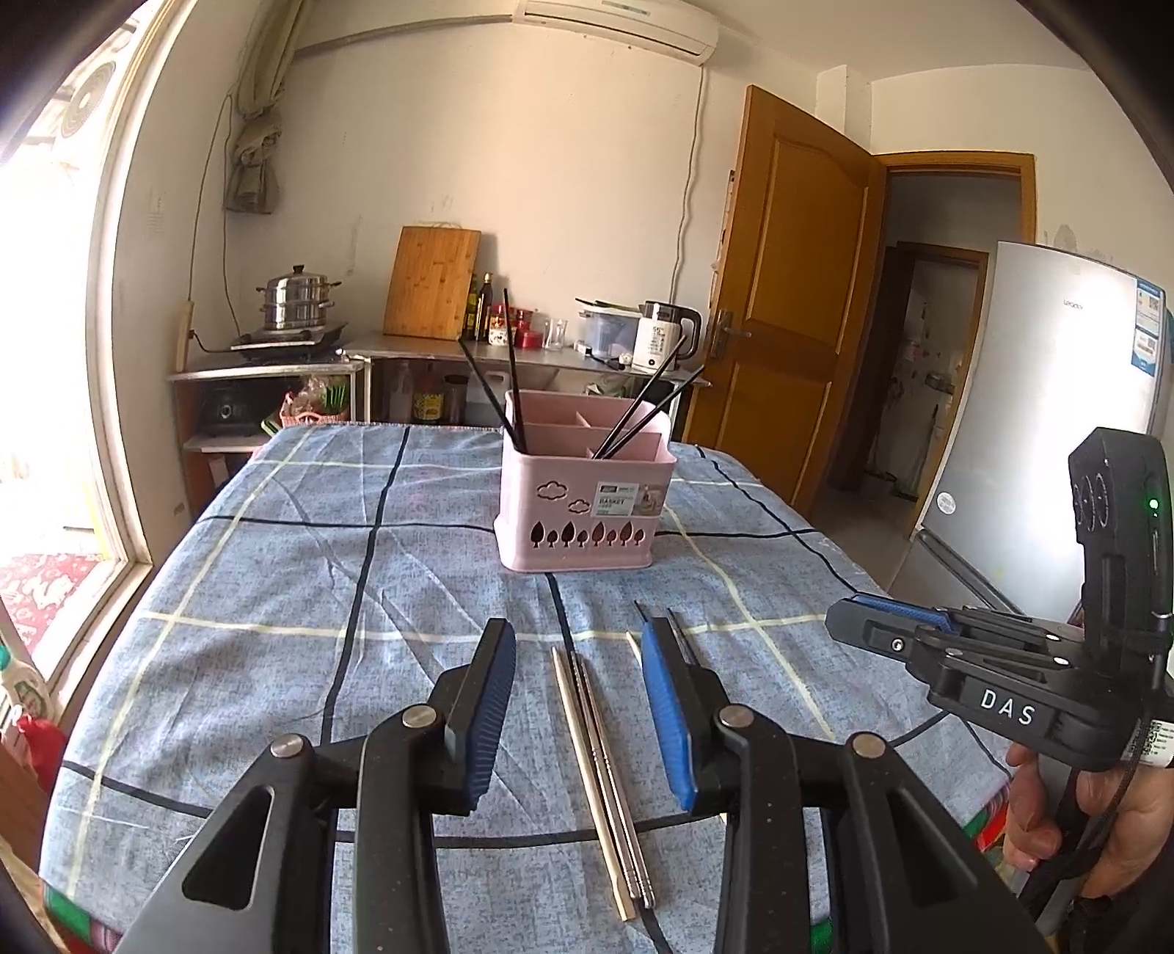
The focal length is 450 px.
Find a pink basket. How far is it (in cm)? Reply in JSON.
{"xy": [572, 511], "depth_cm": 38.8}
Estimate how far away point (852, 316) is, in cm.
155.0
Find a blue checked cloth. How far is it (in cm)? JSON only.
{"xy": [250, 641], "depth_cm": 25.3}
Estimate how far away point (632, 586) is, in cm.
40.0
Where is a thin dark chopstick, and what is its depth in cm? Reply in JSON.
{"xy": [519, 422], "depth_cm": 37.9}
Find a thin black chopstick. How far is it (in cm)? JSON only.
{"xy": [613, 448], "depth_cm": 36.7}
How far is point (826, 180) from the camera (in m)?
1.225
